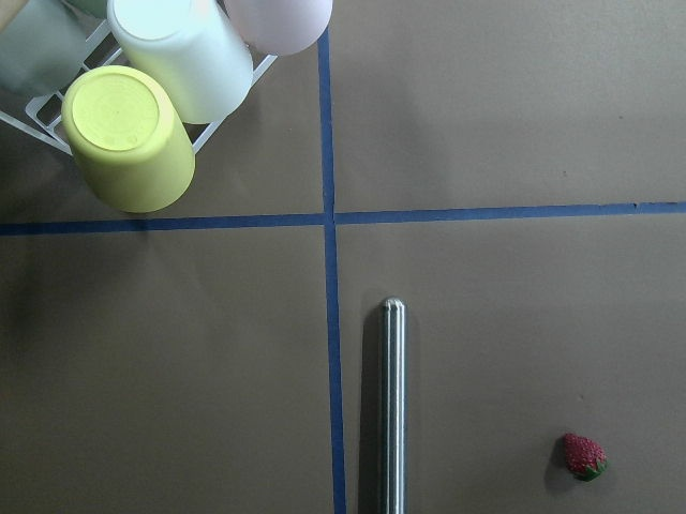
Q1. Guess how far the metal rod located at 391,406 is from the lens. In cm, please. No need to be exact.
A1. roughly 40 cm

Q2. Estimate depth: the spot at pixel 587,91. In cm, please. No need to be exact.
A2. roughly 43 cm

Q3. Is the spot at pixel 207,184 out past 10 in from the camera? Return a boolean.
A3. true

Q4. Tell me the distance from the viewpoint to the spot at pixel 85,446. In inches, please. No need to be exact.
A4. roughly 16 in

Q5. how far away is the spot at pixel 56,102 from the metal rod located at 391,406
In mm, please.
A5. roughly 377 mm

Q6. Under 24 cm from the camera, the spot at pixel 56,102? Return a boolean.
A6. false

